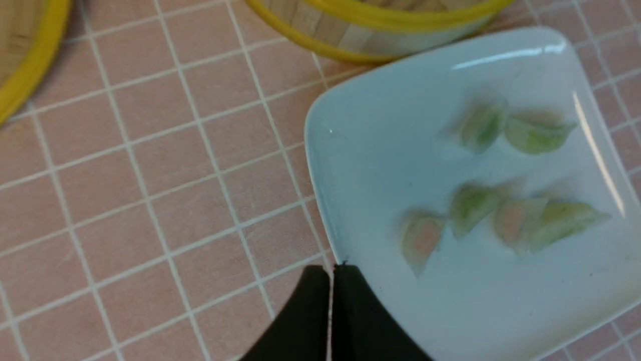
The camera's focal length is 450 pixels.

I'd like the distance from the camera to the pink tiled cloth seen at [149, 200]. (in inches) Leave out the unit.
11.8

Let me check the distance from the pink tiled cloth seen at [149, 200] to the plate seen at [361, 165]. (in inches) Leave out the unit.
5.7

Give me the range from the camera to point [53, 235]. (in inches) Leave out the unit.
11.2

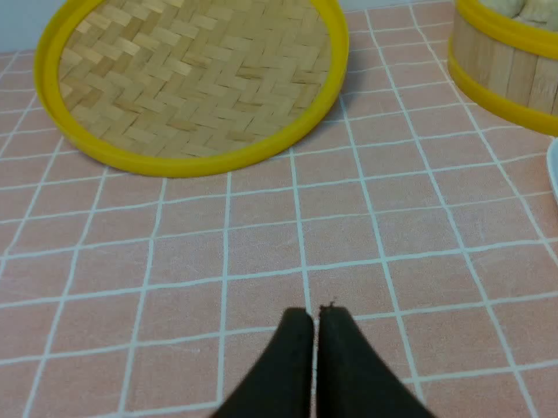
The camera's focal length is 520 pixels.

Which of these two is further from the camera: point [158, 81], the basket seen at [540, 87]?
point [158, 81]

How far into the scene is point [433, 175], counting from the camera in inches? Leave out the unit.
14.2

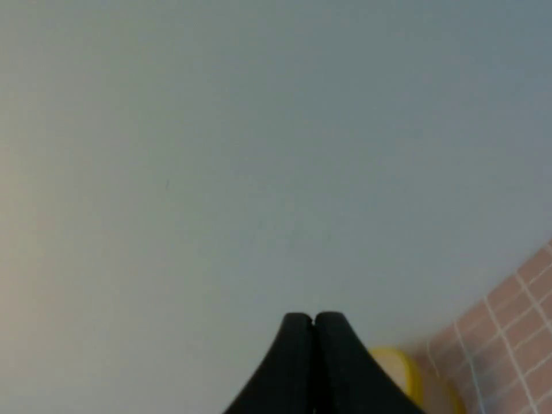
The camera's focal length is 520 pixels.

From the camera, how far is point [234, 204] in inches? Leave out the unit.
25.3

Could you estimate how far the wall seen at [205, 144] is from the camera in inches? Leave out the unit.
23.9

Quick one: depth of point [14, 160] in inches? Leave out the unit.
24.4

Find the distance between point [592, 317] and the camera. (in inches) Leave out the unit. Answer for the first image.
13.2

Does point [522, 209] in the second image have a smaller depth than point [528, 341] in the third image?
yep

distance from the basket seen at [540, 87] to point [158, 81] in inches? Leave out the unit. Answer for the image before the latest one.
11.5

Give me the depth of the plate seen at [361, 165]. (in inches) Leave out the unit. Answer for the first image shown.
12.6

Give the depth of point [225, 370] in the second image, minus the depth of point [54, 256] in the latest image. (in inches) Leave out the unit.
-16.7

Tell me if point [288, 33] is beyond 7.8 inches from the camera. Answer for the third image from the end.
yep

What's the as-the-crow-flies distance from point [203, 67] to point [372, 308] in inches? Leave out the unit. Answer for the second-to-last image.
10.7

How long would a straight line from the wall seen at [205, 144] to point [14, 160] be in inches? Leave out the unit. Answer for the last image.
8.8

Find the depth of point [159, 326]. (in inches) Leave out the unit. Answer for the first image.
11.4

